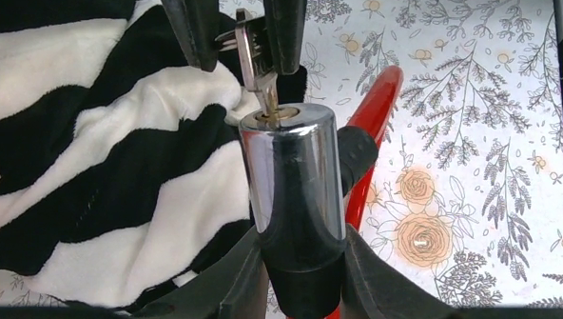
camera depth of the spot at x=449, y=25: 14.1 inches
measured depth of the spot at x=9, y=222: 9.4 inches
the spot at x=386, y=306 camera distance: 2.9 inches
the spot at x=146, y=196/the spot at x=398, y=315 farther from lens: The spot at x=146, y=196
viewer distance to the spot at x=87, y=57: 11.0 inches
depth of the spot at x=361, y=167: 5.2 inches
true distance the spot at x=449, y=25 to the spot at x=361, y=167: 11.2 inches
